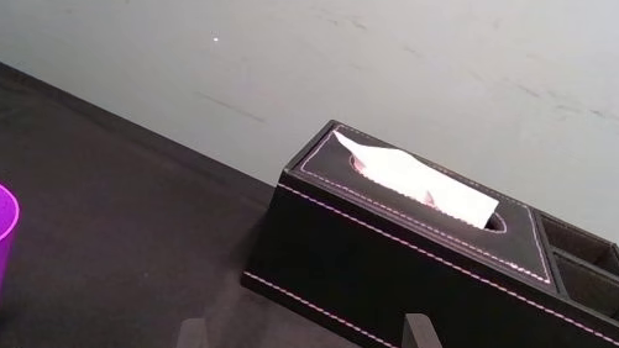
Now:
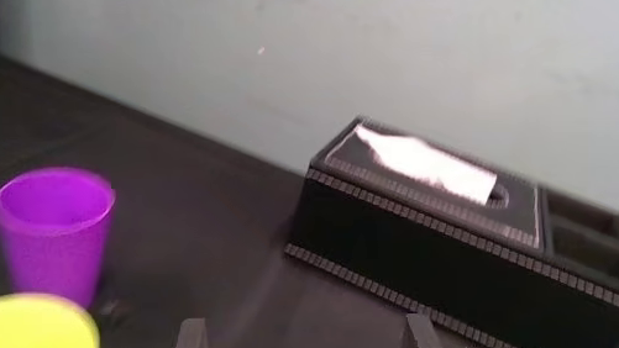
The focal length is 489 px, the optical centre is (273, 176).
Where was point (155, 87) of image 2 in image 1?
[93, 71]
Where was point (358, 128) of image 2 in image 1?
[336, 135]
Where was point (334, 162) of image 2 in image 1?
[310, 171]
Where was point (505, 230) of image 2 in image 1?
[511, 260]
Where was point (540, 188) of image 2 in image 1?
[534, 213]
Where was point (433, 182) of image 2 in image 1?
[425, 201]
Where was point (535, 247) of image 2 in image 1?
[545, 282]
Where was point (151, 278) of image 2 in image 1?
[72, 312]
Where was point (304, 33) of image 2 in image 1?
[266, 24]
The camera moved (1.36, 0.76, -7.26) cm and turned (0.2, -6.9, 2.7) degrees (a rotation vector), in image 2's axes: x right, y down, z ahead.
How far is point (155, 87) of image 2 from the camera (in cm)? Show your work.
Match in image 1: (93, 71)
Lens distortion: small
Corrected for the turn = (93, 71) rotated by (-0.2, 6.9, -2.7) degrees = (153, 83)
Disparity in y = 83 − 87 = -4 px, too small to triangulate
Depth by eye ≈ 91.1 cm
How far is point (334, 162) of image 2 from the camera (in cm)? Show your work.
Match in image 1: (310, 171)
Lens distortion: small
Corrected for the turn = (310, 171) rotated by (-0.2, 6.9, -2.7) degrees = (370, 169)
Disparity in x = 370 − 334 = 36 px
Pixels from centre = 370 − 273 = 97 px
Depth = (focal length × move right − pixels from centre × move ahead) / disparity = (489 × 1.36 − 97 × (-7.26)) / 36 = (665.04 − (-704.22)) / 36 = 1369.26 / 36 = 38.0 cm
